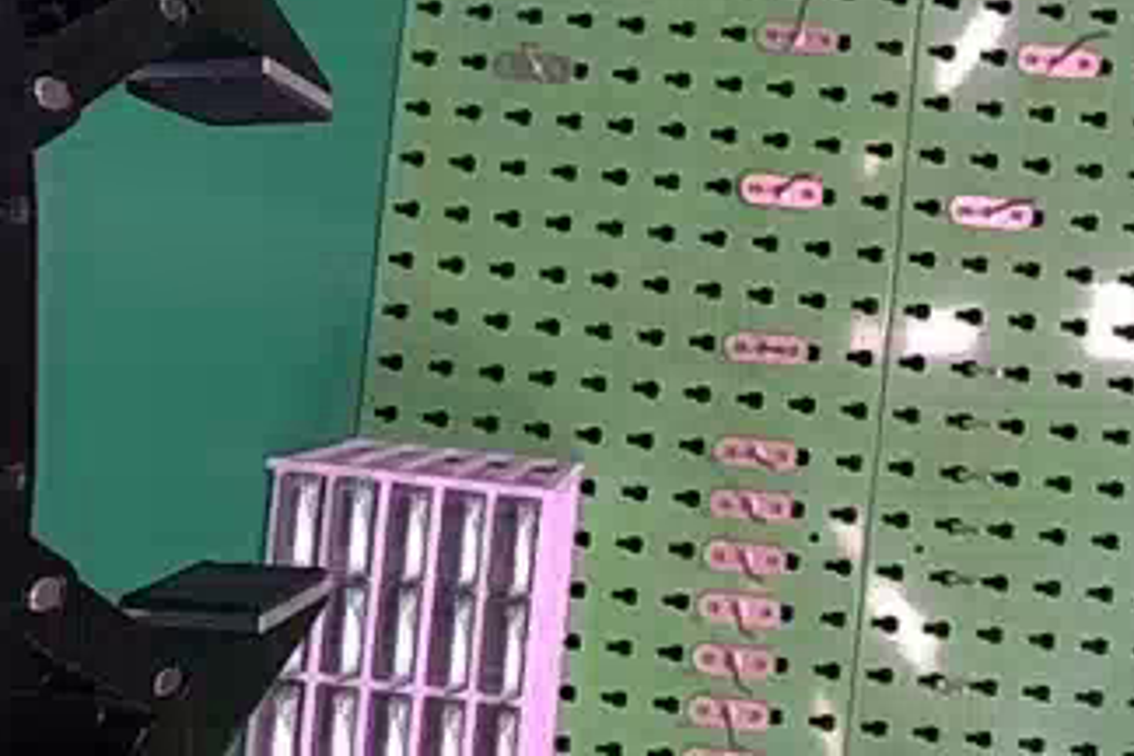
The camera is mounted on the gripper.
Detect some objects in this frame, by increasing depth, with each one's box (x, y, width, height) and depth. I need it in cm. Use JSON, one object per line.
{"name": "pink pegboard hook", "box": [1018, 32, 88, 48], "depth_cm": 70.8}
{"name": "pink pegboard hook", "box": [948, 196, 92, 35], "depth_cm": 71.1}
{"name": "pink pegboard hook", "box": [696, 592, 88, 42], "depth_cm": 71.2}
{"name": "pink pegboard hook", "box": [693, 644, 84, 38], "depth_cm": 71.3}
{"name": "pink pegboard hook", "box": [704, 539, 87, 39], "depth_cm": 71.4}
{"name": "pink pegboard hook", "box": [690, 696, 80, 36], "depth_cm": 71.5}
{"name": "pink pegboard hook", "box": [710, 490, 84, 35], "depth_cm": 71.5}
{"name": "pink pegboard hook", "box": [714, 438, 84, 34], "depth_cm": 71.5}
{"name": "pink pegboard hook", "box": [738, 172, 88, 38], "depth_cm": 71.5}
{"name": "pink pegboard hook", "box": [724, 332, 88, 36], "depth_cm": 72.0}

